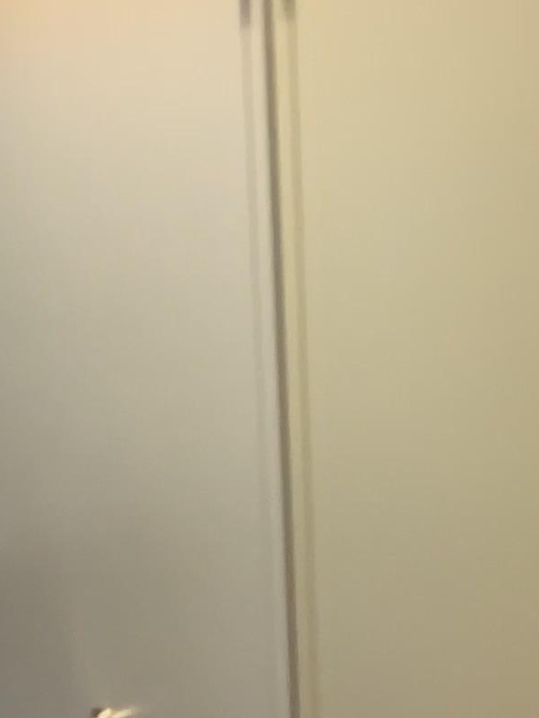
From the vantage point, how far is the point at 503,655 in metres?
0.92

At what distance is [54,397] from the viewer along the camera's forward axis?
5.32 ft

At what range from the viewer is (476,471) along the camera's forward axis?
925mm

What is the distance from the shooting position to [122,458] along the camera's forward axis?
145 cm

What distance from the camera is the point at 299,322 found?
1.10m

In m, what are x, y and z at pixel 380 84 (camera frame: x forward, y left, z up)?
(0.97, -0.08, 0.19)

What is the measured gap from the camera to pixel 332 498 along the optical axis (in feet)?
3.57

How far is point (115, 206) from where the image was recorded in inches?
54.9

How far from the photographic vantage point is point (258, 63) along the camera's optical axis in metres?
1.11

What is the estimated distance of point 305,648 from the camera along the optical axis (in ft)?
3.79
